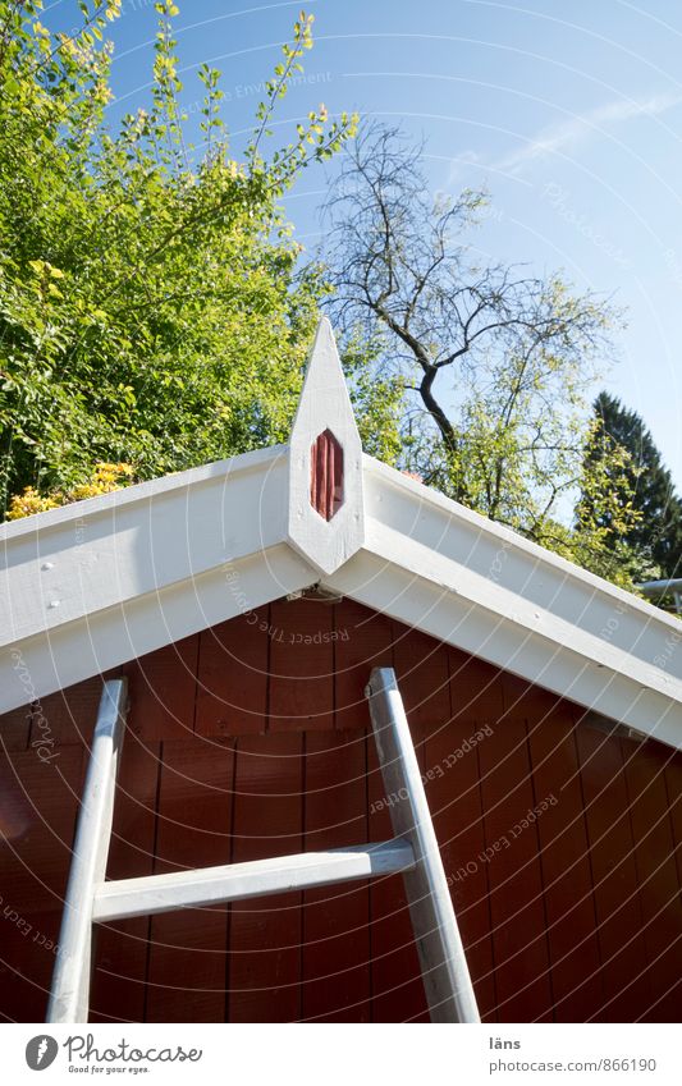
Give me the width of the pointed white finial at <324, 463>, please. Just about 8.9 cm.
What does the ladder rung at <248, 879> measure lengthwise? My estimate is 35.0 cm.
